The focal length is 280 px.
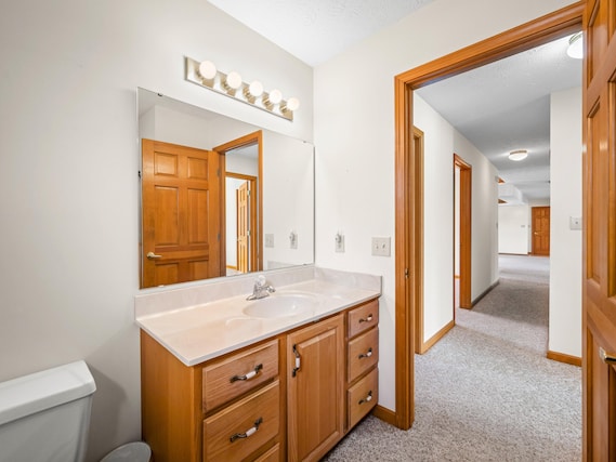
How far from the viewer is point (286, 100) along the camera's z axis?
6.19 feet

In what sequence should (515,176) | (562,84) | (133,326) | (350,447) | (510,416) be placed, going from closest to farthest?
(133,326) < (350,447) < (510,416) < (562,84) < (515,176)

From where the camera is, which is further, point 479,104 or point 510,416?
point 479,104

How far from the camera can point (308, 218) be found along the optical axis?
2067 millimetres

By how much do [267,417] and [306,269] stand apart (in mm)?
1052

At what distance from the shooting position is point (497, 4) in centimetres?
136

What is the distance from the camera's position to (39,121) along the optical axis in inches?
38.8

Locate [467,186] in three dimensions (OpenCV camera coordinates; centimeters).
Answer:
(218, -61, 398)

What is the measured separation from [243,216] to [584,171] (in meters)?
1.56

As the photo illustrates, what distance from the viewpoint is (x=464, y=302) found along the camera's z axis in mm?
4053

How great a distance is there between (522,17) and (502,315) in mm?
3583

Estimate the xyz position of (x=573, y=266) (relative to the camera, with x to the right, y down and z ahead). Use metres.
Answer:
(2.24, 0.30, 2.50)

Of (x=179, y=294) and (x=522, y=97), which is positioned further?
(x=522, y=97)

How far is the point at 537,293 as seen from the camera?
4.94 m

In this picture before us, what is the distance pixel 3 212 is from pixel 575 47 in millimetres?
3067

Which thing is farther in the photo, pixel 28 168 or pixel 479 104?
pixel 479 104

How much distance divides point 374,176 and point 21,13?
1724 millimetres

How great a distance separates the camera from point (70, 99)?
1.05 metres

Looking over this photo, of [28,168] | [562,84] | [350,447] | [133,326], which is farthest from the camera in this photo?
[562,84]

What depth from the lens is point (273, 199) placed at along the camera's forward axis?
6.25ft

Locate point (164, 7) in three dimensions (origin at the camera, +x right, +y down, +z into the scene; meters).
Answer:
(-0.70, -1.08, 1.31)

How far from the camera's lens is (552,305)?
103 inches

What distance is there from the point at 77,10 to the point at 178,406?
1580 millimetres
